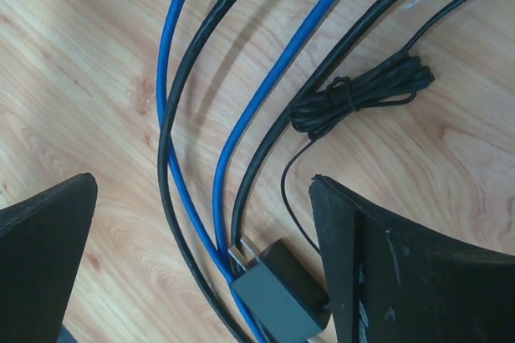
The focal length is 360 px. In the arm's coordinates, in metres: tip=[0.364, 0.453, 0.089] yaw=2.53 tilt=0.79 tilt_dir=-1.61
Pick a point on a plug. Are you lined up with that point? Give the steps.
Plug: at (279, 290)
Going straight down, the gripper lands at: (259, 147)
Gap right in the picture ≈ 0.021 m
Gap up in the picture ≈ -0.074 m
Picture right, in the arm's axes = (cos(yaw), sin(yaw)) = (cos(2.53), sin(2.53)) = (-0.819, 0.574)
Picture up, in the arm's axes = (-sin(yaw), cos(yaw)) = (-0.574, -0.819)
Move = gap right * picture right + gap up * picture up = 0.021 * (-0.819, 0.574) + (-0.074) * (-0.574, -0.819) = (0.025, 0.073) m
New position = tip + move = (0.364, 0.453) + (0.025, 0.073) = (0.389, 0.526) m
Distance to move = sqrt(0.025^2 + 0.073^2) = 0.077 m
Lined up (within 0.02 m)? 0.077 >= 0.02, so no
